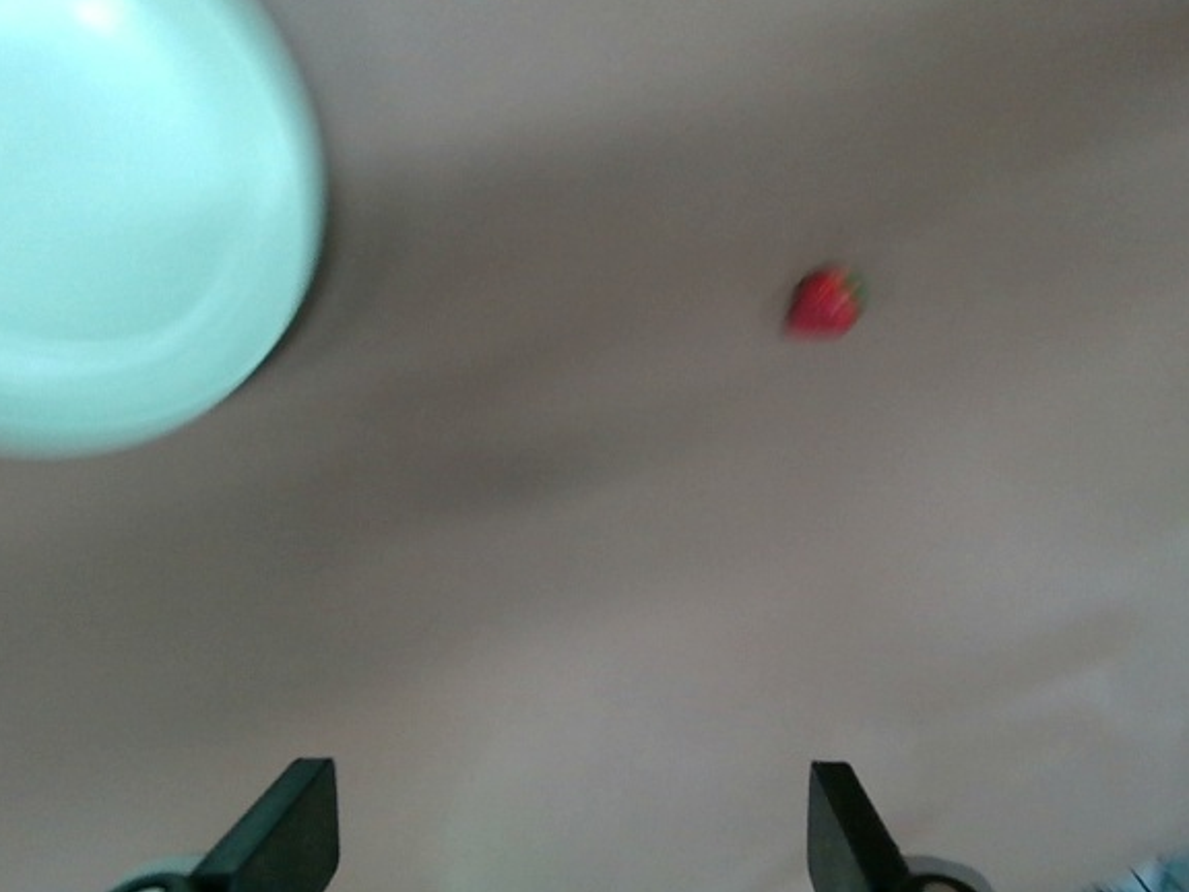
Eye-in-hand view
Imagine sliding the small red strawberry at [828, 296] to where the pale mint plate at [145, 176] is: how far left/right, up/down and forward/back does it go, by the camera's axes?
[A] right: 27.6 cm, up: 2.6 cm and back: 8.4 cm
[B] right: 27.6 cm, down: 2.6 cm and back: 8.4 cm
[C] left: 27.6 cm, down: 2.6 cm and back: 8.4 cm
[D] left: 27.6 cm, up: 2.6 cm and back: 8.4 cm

D

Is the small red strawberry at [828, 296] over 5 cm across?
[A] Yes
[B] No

B

